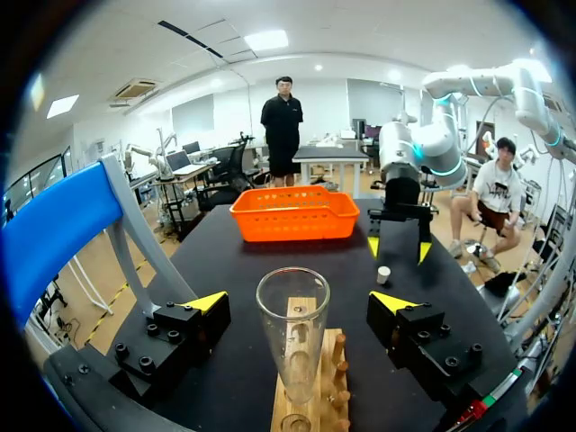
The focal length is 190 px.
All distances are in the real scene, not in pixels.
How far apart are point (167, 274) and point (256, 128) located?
17.219 ft

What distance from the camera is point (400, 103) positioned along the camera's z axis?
160.36 inches

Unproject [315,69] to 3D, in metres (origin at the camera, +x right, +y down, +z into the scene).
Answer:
(0.423, -3.566, 3.304)

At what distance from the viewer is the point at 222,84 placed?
351.1 cm

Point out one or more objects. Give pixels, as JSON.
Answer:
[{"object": "clear test tube", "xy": [292, 342]}]

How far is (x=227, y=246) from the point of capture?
1.455 ft

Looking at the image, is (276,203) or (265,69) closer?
(276,203)

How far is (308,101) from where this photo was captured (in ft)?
13.902

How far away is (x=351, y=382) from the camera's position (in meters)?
0.165

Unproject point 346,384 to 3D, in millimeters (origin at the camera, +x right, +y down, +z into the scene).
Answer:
(56, 181, 155)

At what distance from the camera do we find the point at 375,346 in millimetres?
205

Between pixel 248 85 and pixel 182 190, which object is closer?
pixel 182 190

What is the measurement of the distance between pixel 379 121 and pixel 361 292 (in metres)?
5.561

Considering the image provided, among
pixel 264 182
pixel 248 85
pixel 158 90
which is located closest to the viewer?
pixel 264 182

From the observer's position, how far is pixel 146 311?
234 mm

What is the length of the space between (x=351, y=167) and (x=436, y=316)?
15.287 feet

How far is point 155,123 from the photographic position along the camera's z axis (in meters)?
3.924

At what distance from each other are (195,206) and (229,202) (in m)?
1.056
